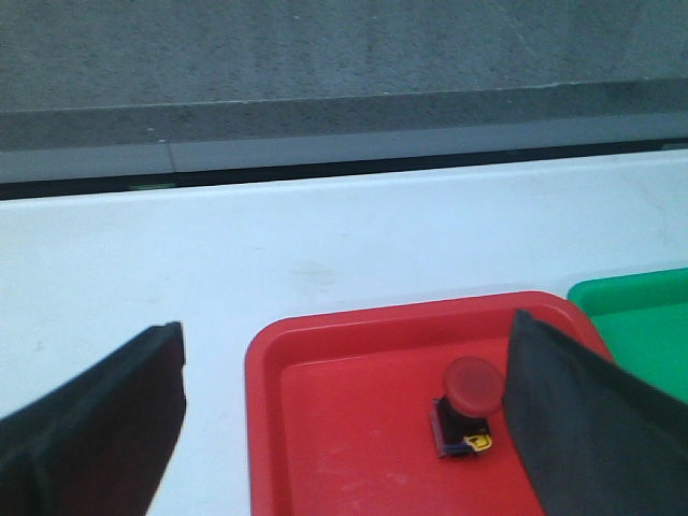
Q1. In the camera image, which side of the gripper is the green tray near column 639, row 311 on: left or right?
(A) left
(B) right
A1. B

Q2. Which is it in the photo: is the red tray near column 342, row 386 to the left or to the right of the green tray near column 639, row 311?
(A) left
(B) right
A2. A

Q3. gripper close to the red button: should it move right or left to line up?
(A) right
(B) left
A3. A

